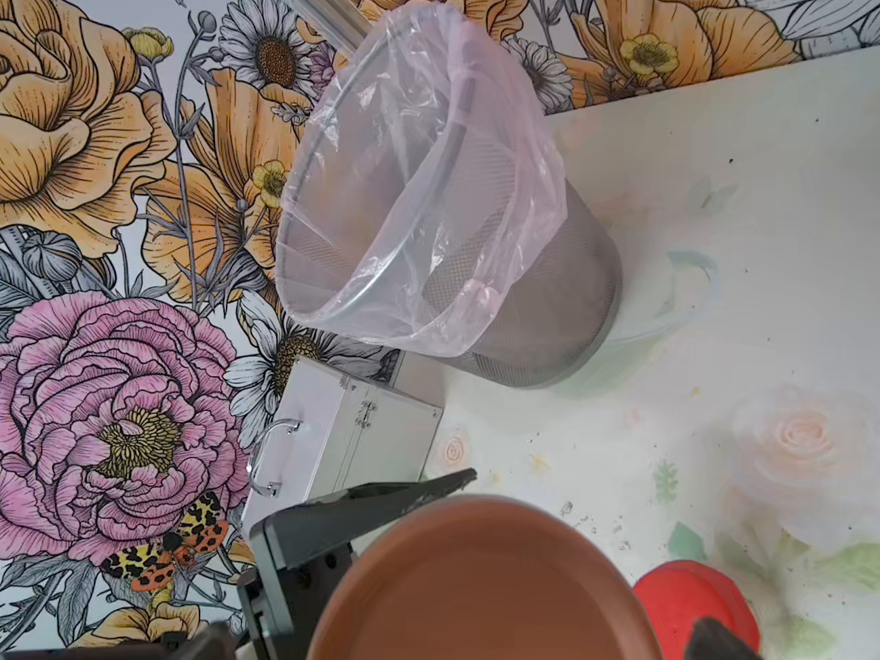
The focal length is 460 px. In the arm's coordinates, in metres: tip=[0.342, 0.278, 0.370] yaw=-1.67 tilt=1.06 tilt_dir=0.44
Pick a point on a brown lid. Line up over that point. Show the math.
Brown lid: pixel (487, 655)
Spot straight below the gripper: (488, 635)
Gap right in the picture ≈ -0.002 m
Gap up in the picture ≈ -0.003 m
Picture right, in the arm's axes = (cos(yaw), sin(yaw)) = (cos(-1.67), sin(-1.67)) = (-0.099, -0.995)
Picture up, in the arm's axes = (-sin(yaw), cos(yaw)) = (0.995, -0.099)
Move = gap right * picture right + gap up * picture up = -0.002 * (-0.099, -0.995) + (-0.003) * (0.995, -0.099) = (-0.003, 0.002) m
Target = tip + move = (0.342, 0.278) + (-0.003, 0.002) = (0.339, 0.280) m
Length of the move = sqrt((-0.003)^2 + 0.002^2) = 0.004 m
Lined up to begin with (within 0.02 m)? 0.004 < 0.02, so yes
